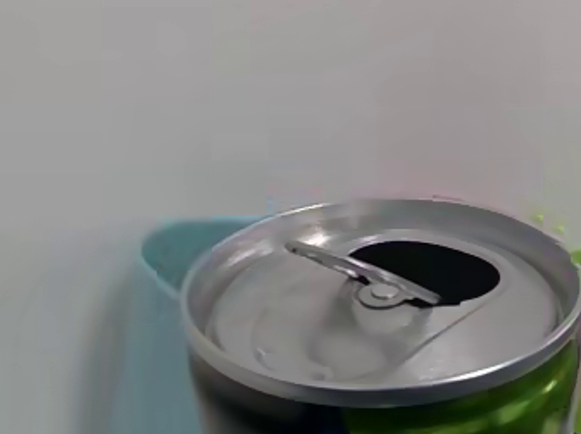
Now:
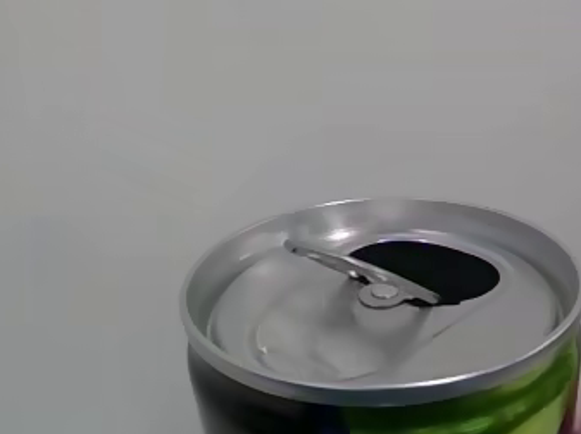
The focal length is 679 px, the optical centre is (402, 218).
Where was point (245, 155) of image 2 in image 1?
out of view
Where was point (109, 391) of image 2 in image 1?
[100, 122]
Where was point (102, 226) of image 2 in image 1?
[123, 12]
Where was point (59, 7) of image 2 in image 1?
out of view
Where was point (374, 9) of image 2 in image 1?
out of view
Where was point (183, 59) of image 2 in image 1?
out of view
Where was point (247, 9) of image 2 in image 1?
out of view
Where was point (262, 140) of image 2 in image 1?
out of view
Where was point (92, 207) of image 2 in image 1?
out of view
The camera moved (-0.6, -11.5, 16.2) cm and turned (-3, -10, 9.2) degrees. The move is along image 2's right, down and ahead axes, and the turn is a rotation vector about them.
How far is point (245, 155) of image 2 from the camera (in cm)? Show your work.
In image 1: out of view, so can't triangulate
Depth ≈ 23.7 cm
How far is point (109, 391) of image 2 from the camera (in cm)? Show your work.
In image 1: (100, 122)
Lens distortion: small
Corrected for the turn = (100, 122) rotated by (3, 10, -9.2) degrees = (218, 130)
Shift in y = 130 − 391 = -261 px
Pixels from centre = 130 − 218 = -88 px
Depth = (focal length × move down − pixels from centre × move ahead) ÷ shift = (679 × (-11.5) − (-88) × 16.2) ÷ (-261) = (-7808.5 − (-1425.6)) ÷ (-261) = -6382.9 ÷ (-261) = 24.5 cm
